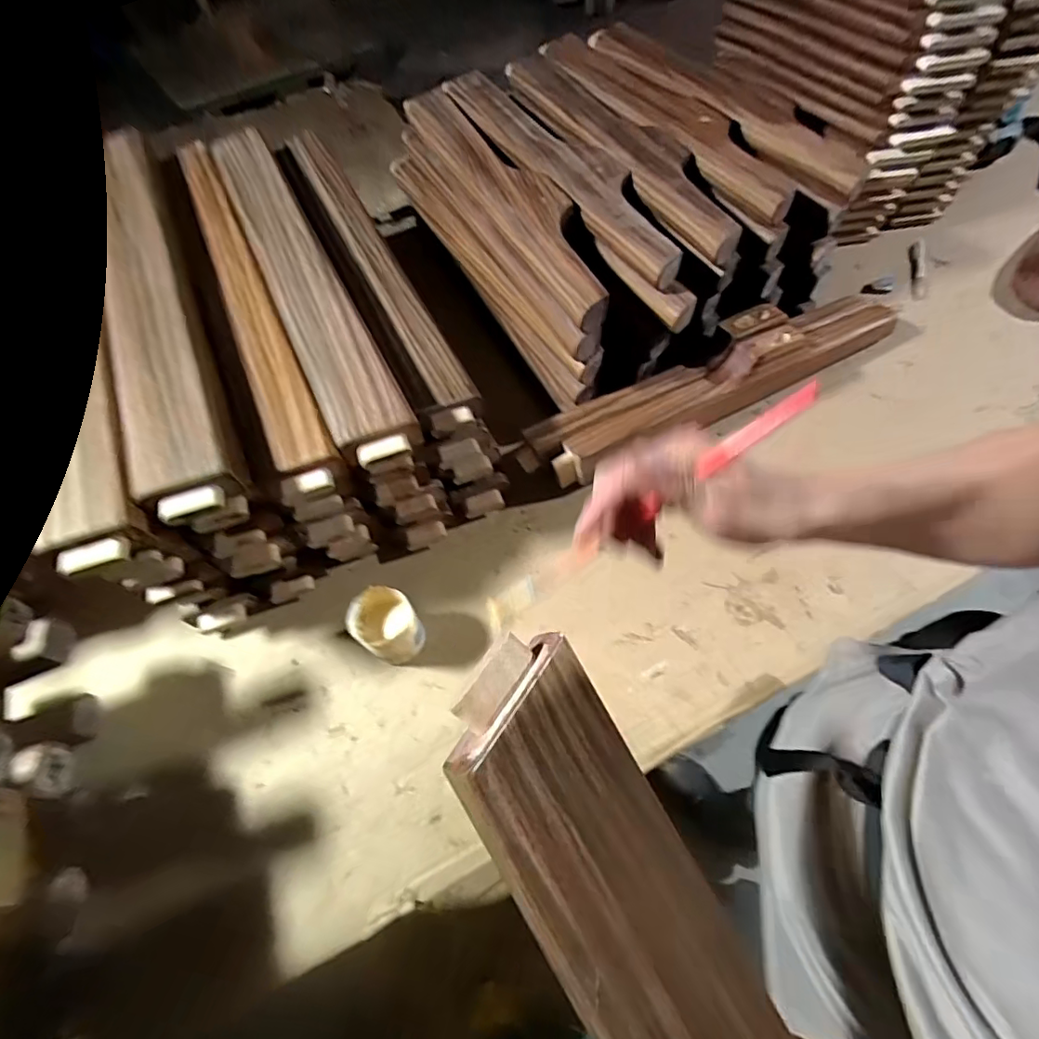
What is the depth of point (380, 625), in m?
0.558
